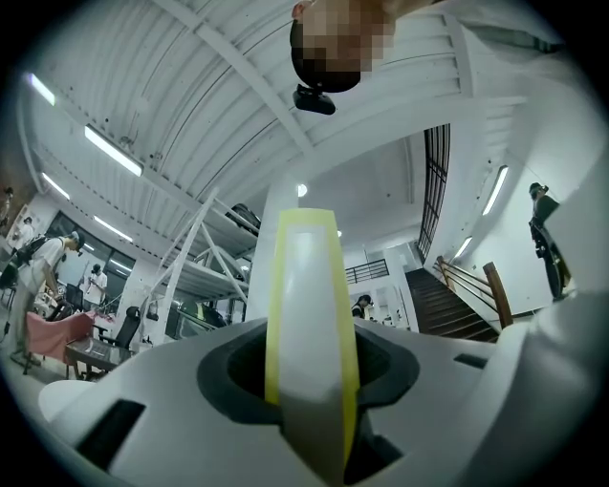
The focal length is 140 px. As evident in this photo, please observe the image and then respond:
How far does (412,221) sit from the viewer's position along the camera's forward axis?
5663mm

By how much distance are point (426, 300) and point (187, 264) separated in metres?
4.49

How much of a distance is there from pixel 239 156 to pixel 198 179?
0.80 meters

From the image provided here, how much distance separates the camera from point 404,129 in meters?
1.03

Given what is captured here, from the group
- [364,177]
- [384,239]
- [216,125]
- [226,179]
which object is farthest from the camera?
[384,239]

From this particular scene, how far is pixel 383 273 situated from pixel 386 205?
10.236ft

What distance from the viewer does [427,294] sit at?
3030 mm

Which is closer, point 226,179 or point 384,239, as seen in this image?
point 226,179

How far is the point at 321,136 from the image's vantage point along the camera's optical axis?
54.58 inches

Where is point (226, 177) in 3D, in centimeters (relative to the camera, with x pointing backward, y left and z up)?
(-178.1, 109.5, 93.1)

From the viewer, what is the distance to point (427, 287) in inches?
129.71

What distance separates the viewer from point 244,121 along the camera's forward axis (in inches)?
48.10

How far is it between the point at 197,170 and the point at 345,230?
6696 mm

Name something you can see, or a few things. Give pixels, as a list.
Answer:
- folder (307, 305)

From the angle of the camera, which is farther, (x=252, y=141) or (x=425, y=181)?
(x=425, y=181)

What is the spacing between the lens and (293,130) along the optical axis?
3.923ft

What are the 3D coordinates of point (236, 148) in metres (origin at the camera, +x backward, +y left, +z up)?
(-1.466, 0.814, 1.143)

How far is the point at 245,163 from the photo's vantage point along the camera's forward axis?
1.65m
